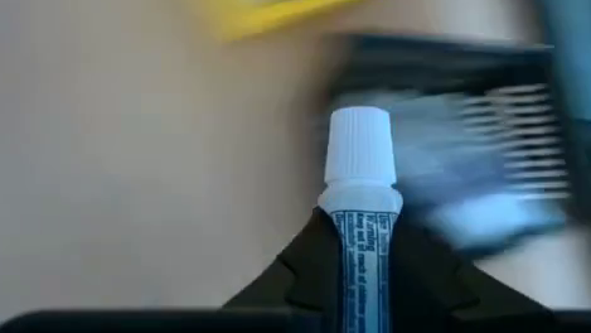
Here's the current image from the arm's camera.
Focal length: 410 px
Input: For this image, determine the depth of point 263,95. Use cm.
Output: Around 21.0 cm.
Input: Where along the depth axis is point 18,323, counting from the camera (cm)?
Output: The depth is 3.6 cm.
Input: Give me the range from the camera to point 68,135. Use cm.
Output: 16.8 cm.
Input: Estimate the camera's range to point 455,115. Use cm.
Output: I'd say 23.9 cm.
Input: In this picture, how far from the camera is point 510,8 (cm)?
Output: The depth is 32.1 cm.
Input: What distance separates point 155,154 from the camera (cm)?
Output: 18.2 cm or so.
